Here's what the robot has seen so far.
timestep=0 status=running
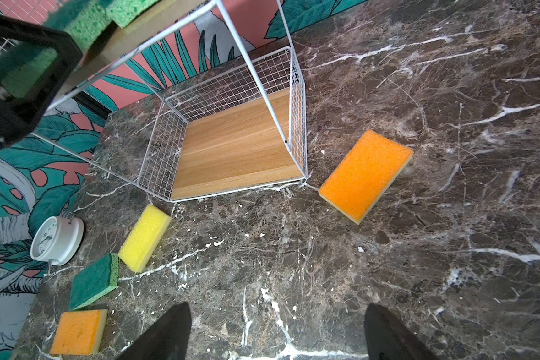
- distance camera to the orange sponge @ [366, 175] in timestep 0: 291 millimetres.
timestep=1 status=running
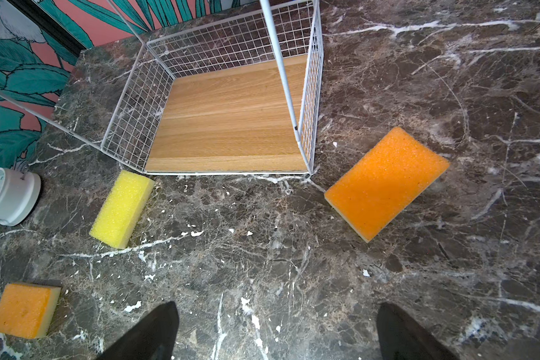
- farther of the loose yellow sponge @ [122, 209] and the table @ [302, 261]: The loose yellow sponge.
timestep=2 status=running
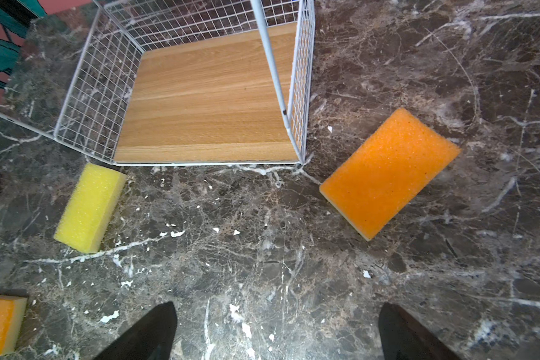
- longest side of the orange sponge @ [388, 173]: 118 millimetres.
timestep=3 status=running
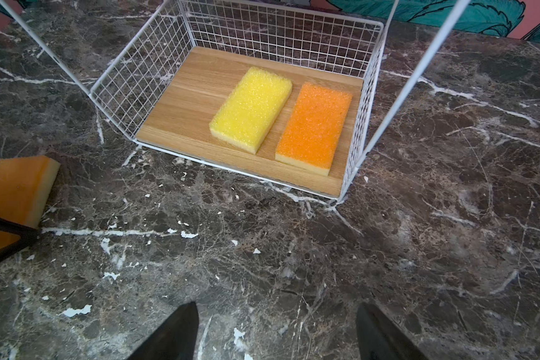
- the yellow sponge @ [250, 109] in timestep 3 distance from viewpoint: 284 millimetres.
